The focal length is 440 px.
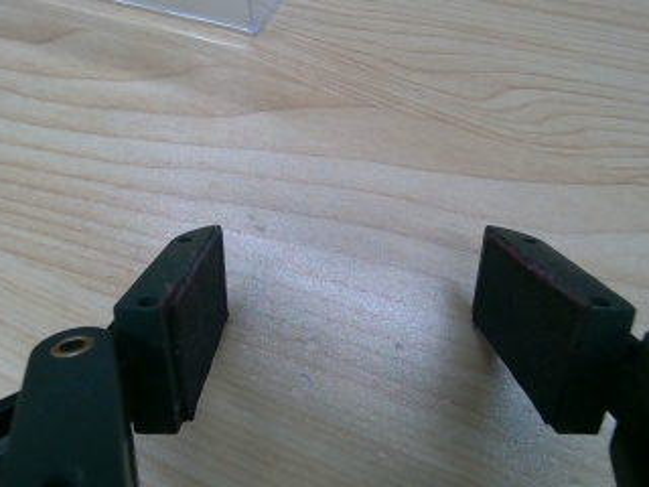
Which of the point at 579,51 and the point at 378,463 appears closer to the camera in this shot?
the point at 378,463

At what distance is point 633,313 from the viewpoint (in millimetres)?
64

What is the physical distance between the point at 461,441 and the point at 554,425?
29 millimetres

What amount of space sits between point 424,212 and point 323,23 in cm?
8.7

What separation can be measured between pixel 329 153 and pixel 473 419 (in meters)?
0.082

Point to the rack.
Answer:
(236, 11)

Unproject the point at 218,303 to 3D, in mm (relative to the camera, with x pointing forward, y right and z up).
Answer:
(90, -22, -12)

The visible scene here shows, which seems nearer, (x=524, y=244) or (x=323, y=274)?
(x=524, y=244)

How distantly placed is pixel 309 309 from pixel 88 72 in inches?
4.51

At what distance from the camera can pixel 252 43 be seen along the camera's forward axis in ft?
0.515

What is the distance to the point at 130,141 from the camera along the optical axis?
0.443 feet

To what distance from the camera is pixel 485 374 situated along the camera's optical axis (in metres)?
0.104

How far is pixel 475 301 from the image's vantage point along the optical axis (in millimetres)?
110

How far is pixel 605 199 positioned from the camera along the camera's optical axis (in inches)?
5.09

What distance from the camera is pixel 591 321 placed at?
6.5 cm

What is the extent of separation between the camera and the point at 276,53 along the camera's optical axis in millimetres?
155

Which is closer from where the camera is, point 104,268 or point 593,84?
point 104,268

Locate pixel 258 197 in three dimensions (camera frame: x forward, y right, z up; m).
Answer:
(0.126, -0.019, 0.013)
